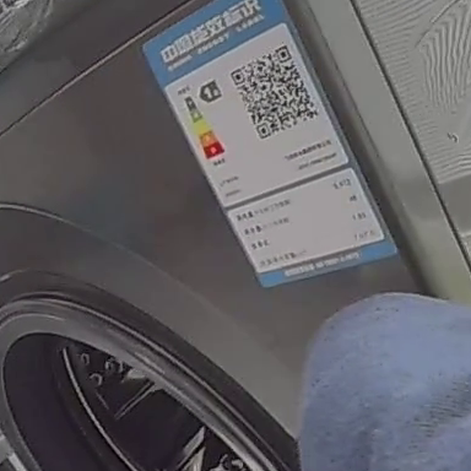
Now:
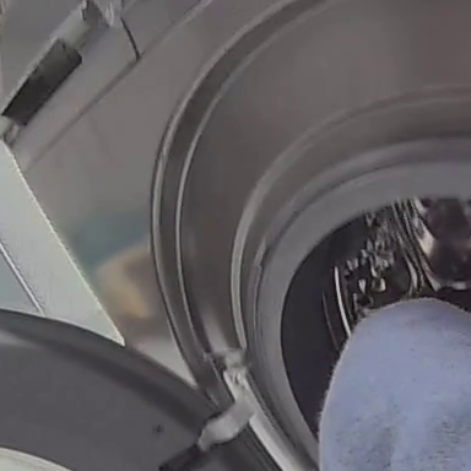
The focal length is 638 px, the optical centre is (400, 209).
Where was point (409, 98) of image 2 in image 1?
[32, 274]
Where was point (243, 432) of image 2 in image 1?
[2, 466]
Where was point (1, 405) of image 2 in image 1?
out of view
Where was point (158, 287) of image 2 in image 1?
out of view
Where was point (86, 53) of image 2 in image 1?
out of view
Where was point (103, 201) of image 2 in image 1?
out of view
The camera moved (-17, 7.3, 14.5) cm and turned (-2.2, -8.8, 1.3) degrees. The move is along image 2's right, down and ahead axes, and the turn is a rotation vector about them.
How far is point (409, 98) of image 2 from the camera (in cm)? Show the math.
In image 1: (32, 274)
Lens distortion: too large to triangulate
Depth ≈ 24.3 cm
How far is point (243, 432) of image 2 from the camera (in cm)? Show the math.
In image 1: (2, 466)
Lens distortion: too large to triangulate
Depth ≈ 41.7 cm
